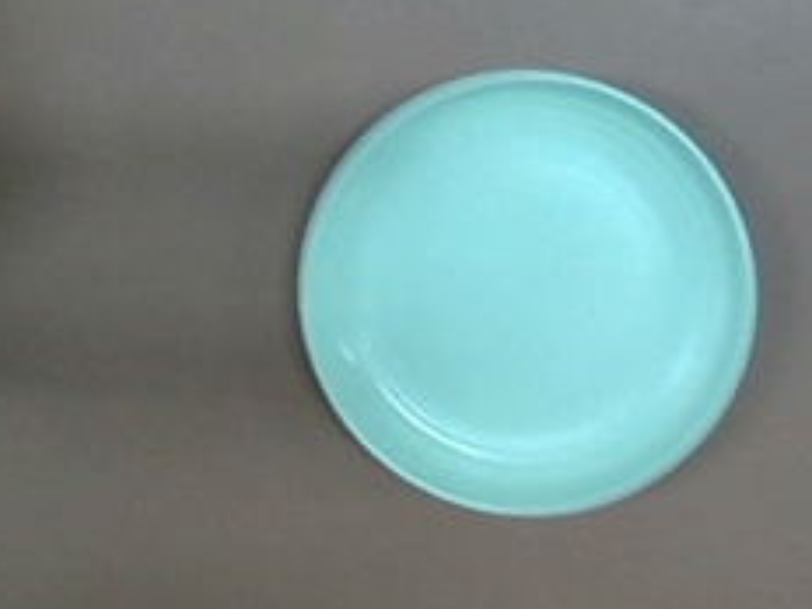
The plate seen at 530,288 width?
(A) 7.4cm (B) 12.2cm (C) 19.9cm (D) 32.6cm
C
distance camera the plate seen at 530,288
(A) 117.8cm (B) 60.5cm
B
